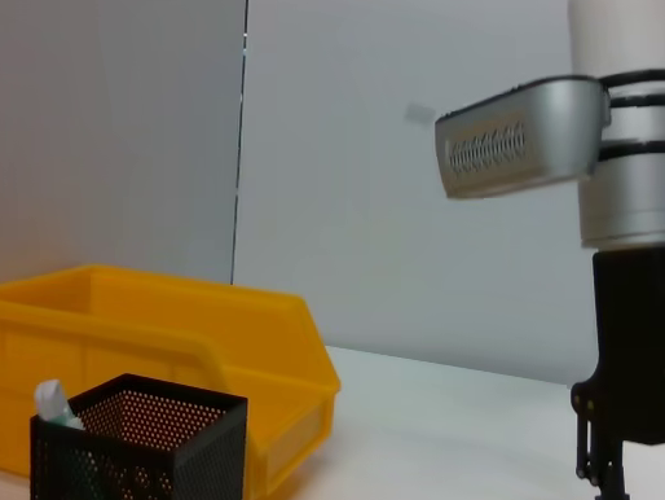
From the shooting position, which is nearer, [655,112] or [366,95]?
[655,112]

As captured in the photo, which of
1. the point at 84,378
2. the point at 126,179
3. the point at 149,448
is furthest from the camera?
the point at 126,179

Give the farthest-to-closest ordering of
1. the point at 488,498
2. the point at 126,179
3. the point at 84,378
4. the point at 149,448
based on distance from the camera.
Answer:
1. the point at 126,179
2. the point at 488,498
3. the point at 84,378
4. the point at 149,448

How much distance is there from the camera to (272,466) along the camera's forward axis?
1.522 feet

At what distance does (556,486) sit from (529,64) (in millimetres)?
424

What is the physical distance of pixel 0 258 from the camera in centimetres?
53.2

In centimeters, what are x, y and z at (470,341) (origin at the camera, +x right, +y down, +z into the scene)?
(14.8, 9.9, 85.4)

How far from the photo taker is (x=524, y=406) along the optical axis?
2.400 ft

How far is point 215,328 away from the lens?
0.58m

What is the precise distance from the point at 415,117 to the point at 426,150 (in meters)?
0.04

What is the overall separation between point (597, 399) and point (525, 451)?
23.8 cm

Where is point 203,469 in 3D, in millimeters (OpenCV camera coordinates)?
(-56, 96, 341)

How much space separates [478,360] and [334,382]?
337 mm

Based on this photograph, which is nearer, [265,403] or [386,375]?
[265,403]

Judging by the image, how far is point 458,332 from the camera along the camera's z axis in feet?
2.81

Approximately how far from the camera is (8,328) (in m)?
0.49

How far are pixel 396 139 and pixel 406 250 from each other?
0.393 ft

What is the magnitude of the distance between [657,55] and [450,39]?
0.46 m

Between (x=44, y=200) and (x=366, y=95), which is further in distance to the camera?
(x=366, y=95)

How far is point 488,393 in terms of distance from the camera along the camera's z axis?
76.2 cm

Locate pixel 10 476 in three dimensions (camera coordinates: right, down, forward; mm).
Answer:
(-213, 150, 517)

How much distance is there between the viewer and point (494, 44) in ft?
2.64

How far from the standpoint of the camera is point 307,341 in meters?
0.56
